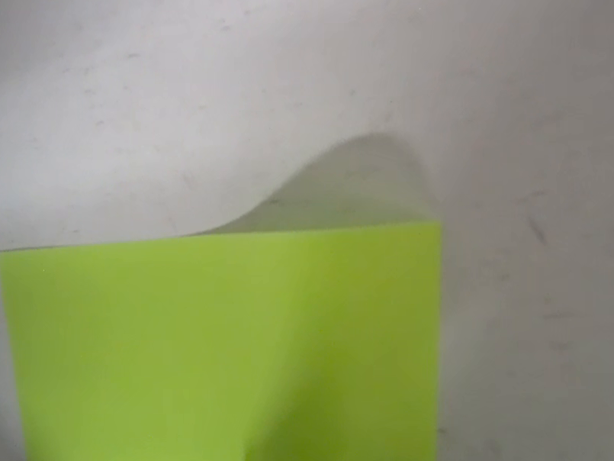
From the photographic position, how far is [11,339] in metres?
0.112

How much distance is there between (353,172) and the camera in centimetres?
8.5

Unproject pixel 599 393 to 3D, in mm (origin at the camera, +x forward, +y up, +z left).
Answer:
(77, -23, -45)

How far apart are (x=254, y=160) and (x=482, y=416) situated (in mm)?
55

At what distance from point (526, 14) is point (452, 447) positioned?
6.5 centimetres

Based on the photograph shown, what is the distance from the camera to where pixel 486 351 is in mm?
82

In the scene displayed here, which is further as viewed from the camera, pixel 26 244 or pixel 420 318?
pixel 26 244

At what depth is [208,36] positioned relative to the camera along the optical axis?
0.088m

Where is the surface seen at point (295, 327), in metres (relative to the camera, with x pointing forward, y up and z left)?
(0.090, -0.016, 0.002)

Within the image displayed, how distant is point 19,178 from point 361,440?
0.266 feet

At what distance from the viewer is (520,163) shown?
0.077 m

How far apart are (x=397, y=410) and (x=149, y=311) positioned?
49 mm

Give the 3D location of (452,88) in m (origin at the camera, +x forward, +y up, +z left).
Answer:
(0.078, 0.020, -0.023)

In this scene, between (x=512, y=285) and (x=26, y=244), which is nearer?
(x=512, y=285)

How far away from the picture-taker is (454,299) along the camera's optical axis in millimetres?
83

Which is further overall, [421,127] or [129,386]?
[129,386]

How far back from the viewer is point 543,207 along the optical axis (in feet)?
0.251

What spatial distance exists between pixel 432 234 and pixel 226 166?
37 mm

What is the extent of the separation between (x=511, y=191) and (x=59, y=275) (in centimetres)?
8.7

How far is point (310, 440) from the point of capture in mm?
91

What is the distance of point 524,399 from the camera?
0.081 meters
